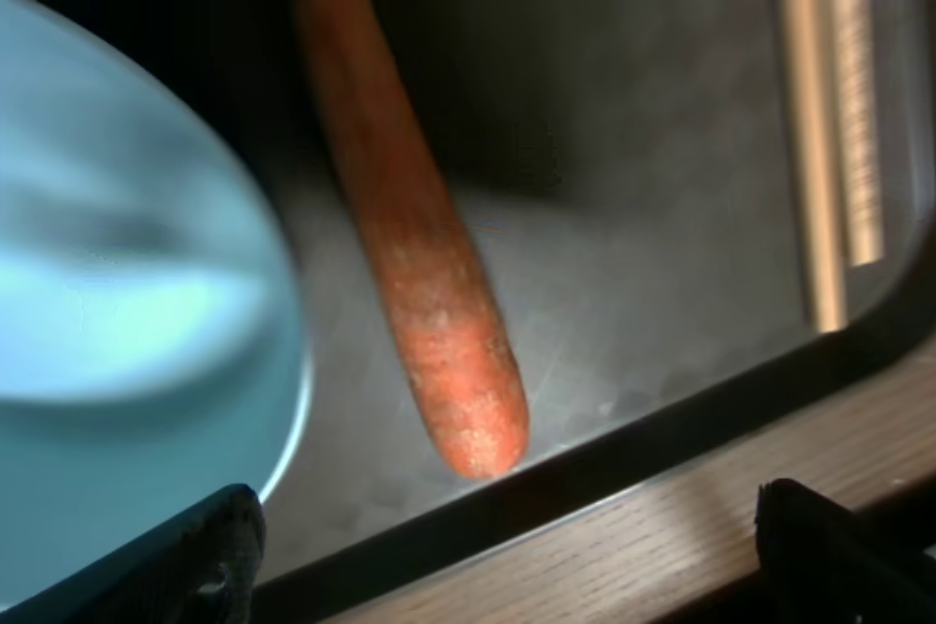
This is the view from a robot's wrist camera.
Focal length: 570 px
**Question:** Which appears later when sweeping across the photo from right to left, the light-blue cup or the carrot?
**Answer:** the light-blue cup

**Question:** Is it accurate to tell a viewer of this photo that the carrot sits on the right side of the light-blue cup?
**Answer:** yes

